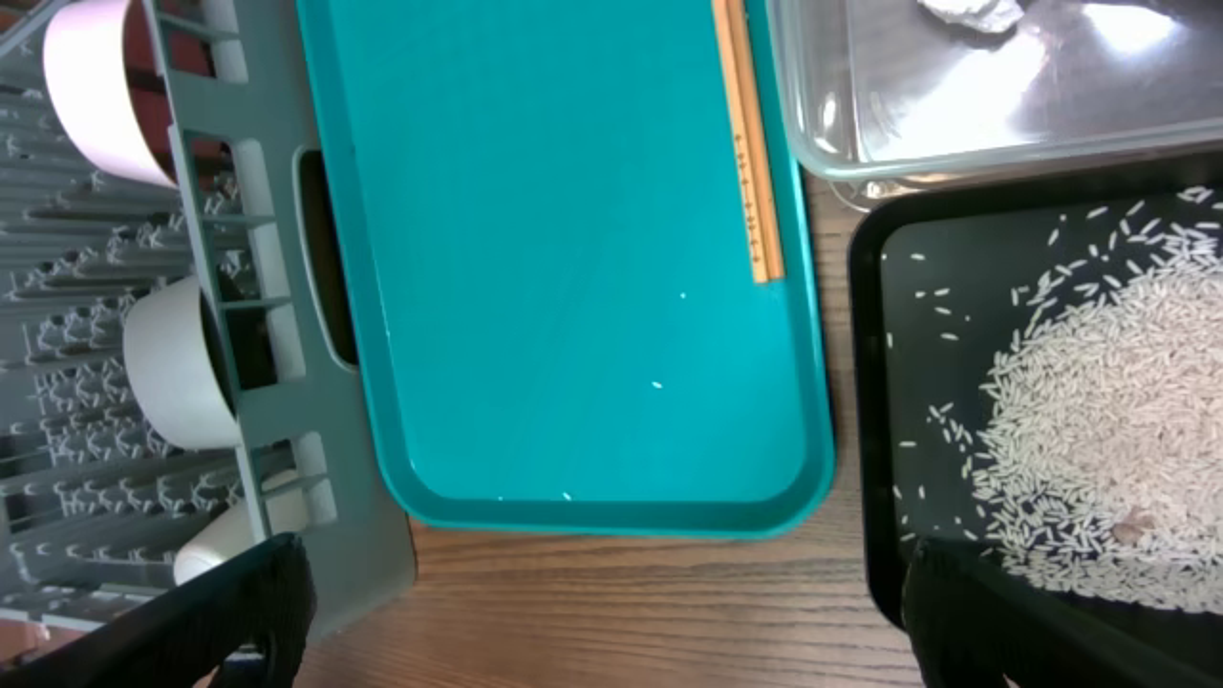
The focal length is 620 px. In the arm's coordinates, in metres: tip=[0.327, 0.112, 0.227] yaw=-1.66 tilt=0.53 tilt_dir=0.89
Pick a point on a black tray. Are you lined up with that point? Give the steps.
Black tray: pixel (979, 228)
Where the gripper would land: (811, 357)
Gap right in the image ≈ 0.065 m
Gap up in the image ≈ 0.059 m
Image right, in the arm's axes = (cos(yaw), sin(yaw)) = (cos(-1.66), sin(-1.66)) = (-0.089, -0.996)
Image up, in the arm's axes = (-sin(yaw), cos(yaw)) = (0.996, -0.089)
Move = gap right · image right + gap up · image up = 0.065 · (-0.089, -0.996) + 0.059 · (0.996, -0.089) = (0.053, -0.070) m
New position = tip + move = (0.327, 0.112) + (0.053, -0.070) = (0.380, 0.042) m
Length of the move = √(0.053² + (-0.070)²) = 0.088 m
Lined up (within 0.02 m)? 0.088 ≥ 0.02, so no
